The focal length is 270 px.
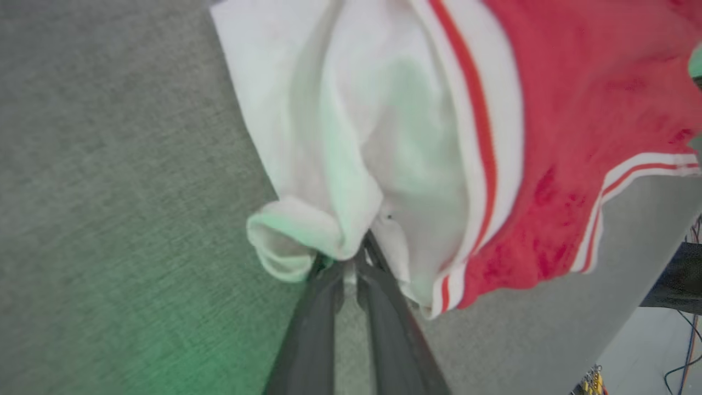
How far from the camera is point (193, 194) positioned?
0.086m

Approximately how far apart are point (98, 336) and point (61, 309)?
14mm

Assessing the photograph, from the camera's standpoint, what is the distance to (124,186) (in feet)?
0.264

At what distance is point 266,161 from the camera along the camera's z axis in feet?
0.293

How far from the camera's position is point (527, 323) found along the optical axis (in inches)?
5.70

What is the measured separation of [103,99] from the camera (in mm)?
79

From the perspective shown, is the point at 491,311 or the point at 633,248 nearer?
the point at 491,311

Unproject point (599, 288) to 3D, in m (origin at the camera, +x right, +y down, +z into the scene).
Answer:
(0.167, 0.065, 0.172)

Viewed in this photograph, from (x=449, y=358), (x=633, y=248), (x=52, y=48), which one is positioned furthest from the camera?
(x=633, y=248)

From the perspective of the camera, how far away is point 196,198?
8.6 cm

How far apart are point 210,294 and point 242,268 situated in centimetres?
1.3

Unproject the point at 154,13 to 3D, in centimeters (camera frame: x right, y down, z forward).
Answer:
(-6.2, -5.7, 8.3)

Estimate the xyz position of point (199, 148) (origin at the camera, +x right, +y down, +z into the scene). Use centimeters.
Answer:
(-4.8, -1.4, 8.7)

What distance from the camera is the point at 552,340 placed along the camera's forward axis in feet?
0.520

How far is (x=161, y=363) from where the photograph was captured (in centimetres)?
8.4

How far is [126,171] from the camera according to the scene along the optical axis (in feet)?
0.265

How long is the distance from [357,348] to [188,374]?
59 millimetres

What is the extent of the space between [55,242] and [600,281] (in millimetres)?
275

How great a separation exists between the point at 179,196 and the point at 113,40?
0.052m

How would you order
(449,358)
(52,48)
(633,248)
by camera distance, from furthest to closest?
(633,248) > (449,358) > (52,48)

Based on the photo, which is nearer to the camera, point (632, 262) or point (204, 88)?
point (204, 88)

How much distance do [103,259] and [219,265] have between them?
0.033m
